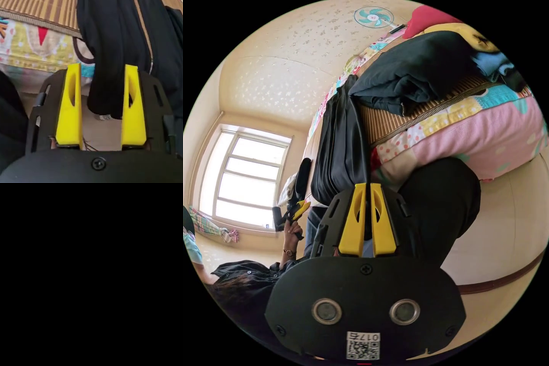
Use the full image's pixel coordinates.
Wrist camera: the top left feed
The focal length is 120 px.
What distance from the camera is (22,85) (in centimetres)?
25.7

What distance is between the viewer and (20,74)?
0.719 feet

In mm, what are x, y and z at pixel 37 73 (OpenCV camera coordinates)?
(-102, -30, 221)

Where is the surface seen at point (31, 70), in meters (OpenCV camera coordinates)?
(-0.111, -0.035, 0.211)

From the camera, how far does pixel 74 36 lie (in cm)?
21.1

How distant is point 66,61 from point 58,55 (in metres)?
0.018

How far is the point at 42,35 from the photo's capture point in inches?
7.33

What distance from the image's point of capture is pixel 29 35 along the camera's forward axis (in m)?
0.177

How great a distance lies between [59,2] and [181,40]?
53.2 cm

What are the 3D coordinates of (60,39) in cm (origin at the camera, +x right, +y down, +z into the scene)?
(-5.7, -8.9, 20.1)

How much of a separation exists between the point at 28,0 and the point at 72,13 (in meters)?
0.089

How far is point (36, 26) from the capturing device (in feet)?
0.583

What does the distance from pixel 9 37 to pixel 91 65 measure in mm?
161

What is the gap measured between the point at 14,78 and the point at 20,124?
93 millimetres

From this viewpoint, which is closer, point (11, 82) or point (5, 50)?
point (5, 50)

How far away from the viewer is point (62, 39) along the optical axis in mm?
204

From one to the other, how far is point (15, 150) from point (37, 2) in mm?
257

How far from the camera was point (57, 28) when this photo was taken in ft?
0.631

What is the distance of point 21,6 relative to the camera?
158 mm
